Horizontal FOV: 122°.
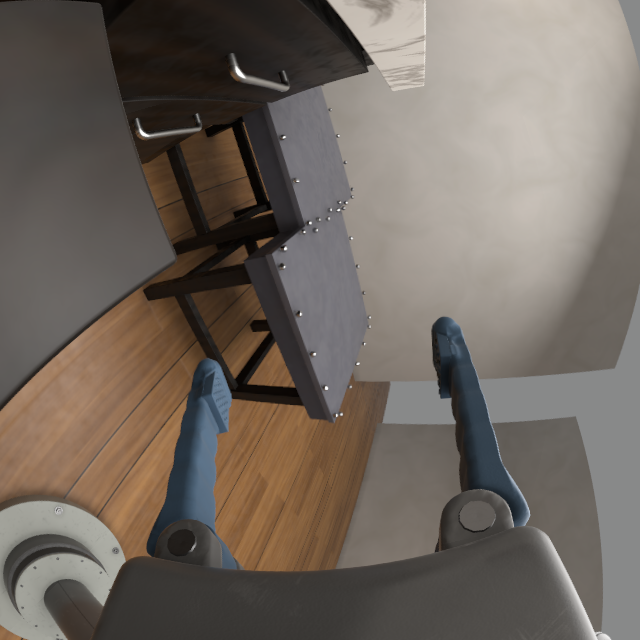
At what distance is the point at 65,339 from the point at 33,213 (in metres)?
0.024

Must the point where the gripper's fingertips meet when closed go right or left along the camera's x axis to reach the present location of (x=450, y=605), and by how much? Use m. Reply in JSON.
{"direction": "right", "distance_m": 0.018}

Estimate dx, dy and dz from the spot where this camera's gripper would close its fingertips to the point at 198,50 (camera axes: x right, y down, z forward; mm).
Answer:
(-116, -273, 5)

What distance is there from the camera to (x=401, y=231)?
77.95 inches

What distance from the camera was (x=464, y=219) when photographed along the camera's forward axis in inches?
70.04

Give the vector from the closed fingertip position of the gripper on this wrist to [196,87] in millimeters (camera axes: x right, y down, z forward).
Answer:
(-157, -312, 96)

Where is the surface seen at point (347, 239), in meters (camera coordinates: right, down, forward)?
(0.104, -0.304, 1.104)

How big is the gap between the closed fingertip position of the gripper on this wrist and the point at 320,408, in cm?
73.6

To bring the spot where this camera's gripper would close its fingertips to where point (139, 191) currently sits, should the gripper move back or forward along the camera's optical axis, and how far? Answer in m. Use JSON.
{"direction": "back", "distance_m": 0.120}

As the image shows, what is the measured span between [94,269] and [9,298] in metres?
0.019

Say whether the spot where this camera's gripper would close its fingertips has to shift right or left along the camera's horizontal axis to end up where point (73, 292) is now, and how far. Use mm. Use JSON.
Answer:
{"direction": "left", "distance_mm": 49}

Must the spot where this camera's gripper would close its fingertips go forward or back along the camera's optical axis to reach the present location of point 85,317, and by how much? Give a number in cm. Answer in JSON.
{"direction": "back", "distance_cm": 13.1}

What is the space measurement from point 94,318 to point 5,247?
0.023 meters

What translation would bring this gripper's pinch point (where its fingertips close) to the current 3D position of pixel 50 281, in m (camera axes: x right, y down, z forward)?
(-0.051, -0.032, -0.138)

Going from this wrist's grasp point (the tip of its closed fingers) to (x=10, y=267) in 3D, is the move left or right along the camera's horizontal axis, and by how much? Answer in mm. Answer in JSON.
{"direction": "left", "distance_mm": 54}

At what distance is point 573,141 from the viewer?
1.186m

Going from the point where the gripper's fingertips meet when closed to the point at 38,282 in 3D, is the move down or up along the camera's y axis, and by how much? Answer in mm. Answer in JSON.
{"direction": "up", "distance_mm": 31}

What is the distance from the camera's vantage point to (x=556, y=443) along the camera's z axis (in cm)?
253.2

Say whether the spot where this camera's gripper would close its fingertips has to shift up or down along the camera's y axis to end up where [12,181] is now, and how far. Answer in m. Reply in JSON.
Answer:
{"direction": "up", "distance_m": 0.049}

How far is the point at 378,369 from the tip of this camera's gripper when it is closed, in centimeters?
267.4
